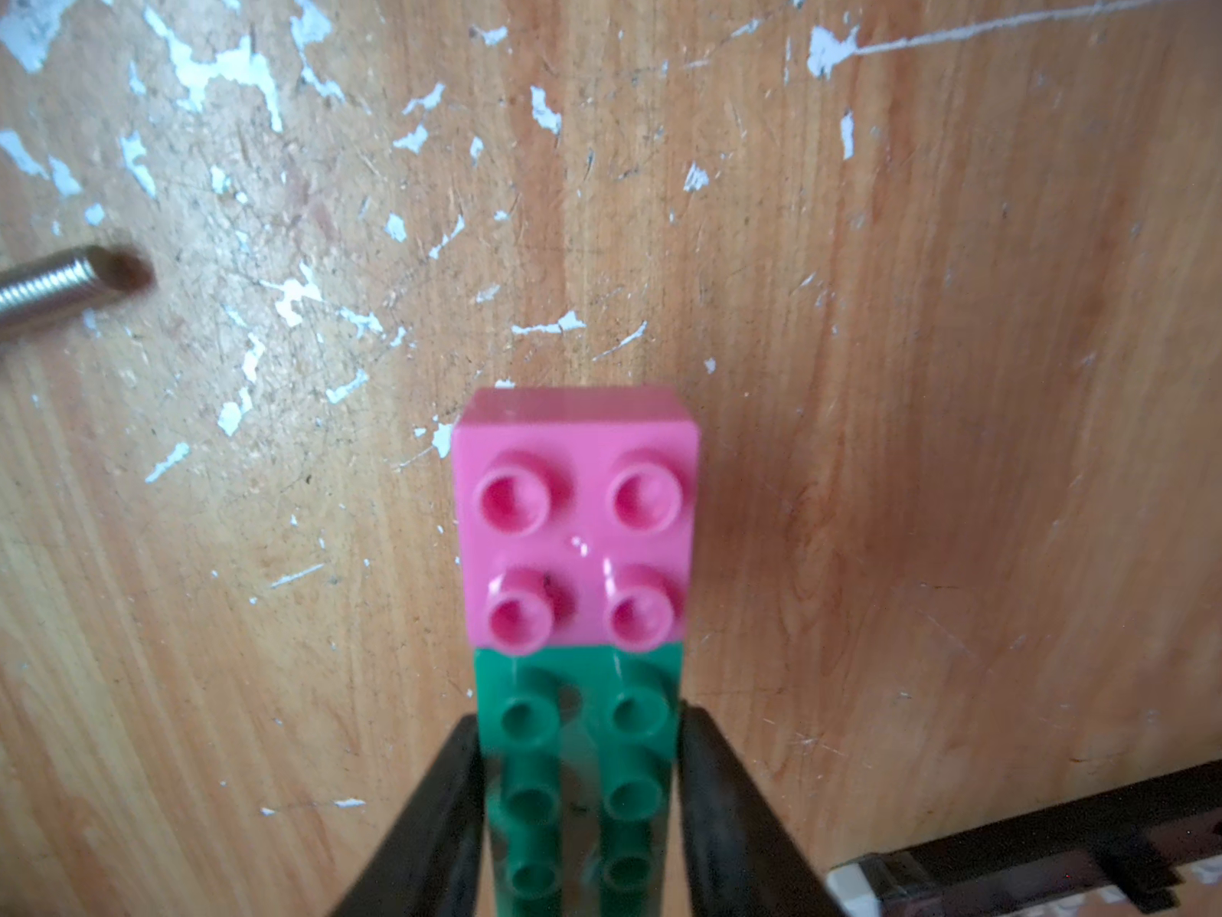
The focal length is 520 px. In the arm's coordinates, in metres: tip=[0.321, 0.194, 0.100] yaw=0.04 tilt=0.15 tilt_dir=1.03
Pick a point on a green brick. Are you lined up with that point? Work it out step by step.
Green brick: at (575, 708)
Spot straight below the gripper: (586, 739)
Offset right in the image ≈ -0.002 m
Offset up in the image ≈ 0.017 m
Image right, in the arm's axes = (cos(yaw), sin(yaw)) = (cos(0.04), sin(0.04)) = (0.999, 0.040)
Image up, in the arm's axes = (-sin(yaw), cos(yaw)) = (-0.040, 0.999)
Move = offset right × image right + offset up × image up = -0.002 × (0.999, 0.040) + 0.017 × (-0.040, 0.999) = (-0.003, 0.017) m
Goal = tip + move = (0.321, 0.194) + (-0.003, 0.017) = (0.318, 0.211) m
Distance to move = √((-0.003)² + 0.017²) = 0.017 m
Lined up (within 0.02 m)? 0.017 < 0.02, so yes
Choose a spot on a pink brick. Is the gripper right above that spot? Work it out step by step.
Pink brick: at (575, 462)
Spot straight below the gripper: (586, 739)
Offset right in the image ≈ -0.003 m
Offset up in the image ≈ 0.055 m
Image right, in the arm's axes = (cos(yaw), sin(yaw)) = (cos(0.04), sin(0.04)) = (0.999, 0.040)
Image up, in the arm's axes = (-sin(yaw), cos(yaw)) = (-0.040, 0.999)
Move = offset right × image right + offset up × image up = -0.003 × (0.999, 0.040) + 0.055 × (-0.040, 0.999) = (-0.005, 0.055) m
Goal = tip + move = (0.321, 0.194) + (-0.005, 0.055) = (0.316, 0.249) m
Distance to move = √((-0.005)² + 0.055²) = 0.055 m
Lined up (within 0.02 m)? 0.055 ≥ 0.02, so no
